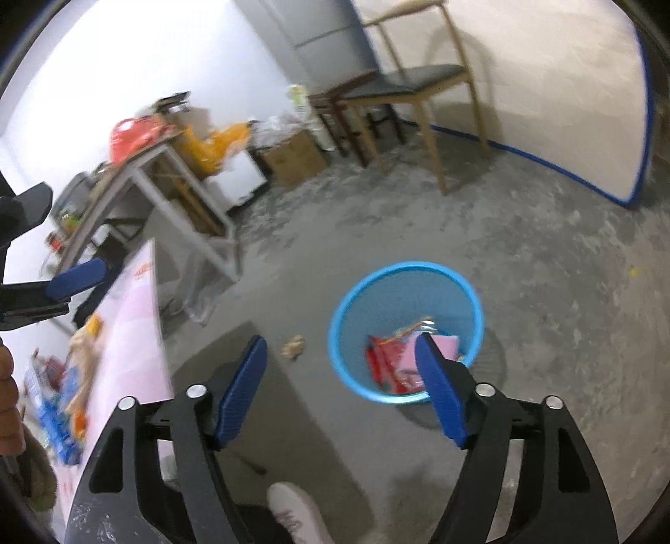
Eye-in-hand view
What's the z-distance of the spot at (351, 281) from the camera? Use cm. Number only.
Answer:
78.3
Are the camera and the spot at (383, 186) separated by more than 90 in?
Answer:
No.
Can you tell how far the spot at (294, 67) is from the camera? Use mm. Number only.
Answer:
1270
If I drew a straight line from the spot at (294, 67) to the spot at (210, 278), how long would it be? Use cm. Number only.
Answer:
143.8
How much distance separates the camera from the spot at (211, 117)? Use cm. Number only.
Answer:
157.9
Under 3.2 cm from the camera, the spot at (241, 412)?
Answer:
No.
